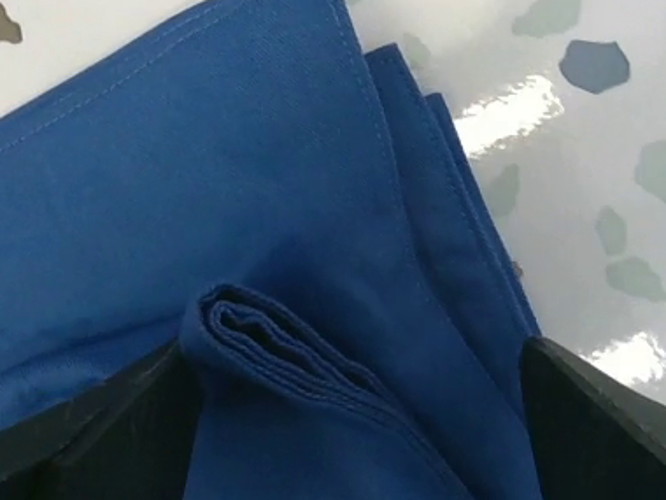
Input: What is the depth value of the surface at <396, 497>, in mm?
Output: 157mm
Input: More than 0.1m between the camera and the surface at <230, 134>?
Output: yes
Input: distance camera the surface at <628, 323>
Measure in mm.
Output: 162mm
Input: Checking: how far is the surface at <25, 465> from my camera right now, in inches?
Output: 3.1in
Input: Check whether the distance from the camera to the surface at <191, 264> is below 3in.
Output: no
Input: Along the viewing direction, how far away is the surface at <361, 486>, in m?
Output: 0.157m
